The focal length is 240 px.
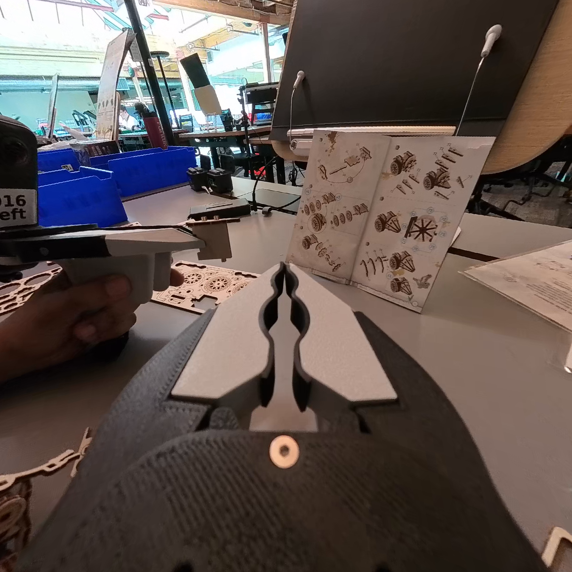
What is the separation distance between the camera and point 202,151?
14.744ft

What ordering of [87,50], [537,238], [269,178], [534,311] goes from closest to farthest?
[534,311], [537,238], [269,178], [87,50]

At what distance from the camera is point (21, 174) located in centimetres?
19.0

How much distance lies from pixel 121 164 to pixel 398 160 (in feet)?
2.564

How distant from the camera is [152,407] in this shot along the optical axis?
6.2 cm

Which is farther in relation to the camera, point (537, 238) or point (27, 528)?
point (537, 238)

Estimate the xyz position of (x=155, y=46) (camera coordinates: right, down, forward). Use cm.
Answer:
(-254.1, -468.2, 468.8)

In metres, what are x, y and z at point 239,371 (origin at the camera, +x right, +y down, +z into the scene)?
(-0.014, 0.025, 0.071)

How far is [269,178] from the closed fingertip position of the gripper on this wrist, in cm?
276.9

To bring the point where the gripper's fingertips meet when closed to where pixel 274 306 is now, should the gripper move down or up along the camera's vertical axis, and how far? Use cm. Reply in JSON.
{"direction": "down", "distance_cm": 2.3}

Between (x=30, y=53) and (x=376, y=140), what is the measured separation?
6.741 m

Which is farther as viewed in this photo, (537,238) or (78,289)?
(537,238)

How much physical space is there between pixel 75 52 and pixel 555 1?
689.3 centimetres

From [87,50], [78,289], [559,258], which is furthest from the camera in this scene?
[87,50]

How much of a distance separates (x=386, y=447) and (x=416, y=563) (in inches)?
0.64

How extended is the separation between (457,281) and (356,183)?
0.168 metres

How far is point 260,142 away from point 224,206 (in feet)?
6.055

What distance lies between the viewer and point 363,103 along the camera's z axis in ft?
0.915

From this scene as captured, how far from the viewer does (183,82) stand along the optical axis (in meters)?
4.854

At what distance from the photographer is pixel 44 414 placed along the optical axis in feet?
0.626

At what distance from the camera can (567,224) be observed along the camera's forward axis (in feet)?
6.221

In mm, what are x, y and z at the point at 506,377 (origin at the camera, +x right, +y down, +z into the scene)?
(171, 71, 186)

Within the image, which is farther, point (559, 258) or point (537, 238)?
point (537, 238)

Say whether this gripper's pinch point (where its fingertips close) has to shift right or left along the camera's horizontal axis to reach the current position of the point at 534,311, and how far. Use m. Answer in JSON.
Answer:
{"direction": "right", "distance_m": 0.245}

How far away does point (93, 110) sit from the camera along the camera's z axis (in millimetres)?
4475

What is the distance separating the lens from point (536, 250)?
32.6cm

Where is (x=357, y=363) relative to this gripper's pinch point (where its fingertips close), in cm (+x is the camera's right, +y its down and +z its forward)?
(2.2, 3.8, -7.9)
